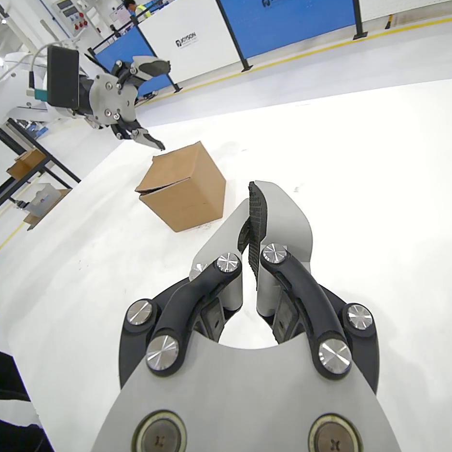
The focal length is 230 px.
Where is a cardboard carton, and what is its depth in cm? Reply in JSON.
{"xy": [183, 186], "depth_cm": 28.6}
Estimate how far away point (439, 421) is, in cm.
12.3
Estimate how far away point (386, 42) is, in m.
1.960
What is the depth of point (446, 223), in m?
0.195
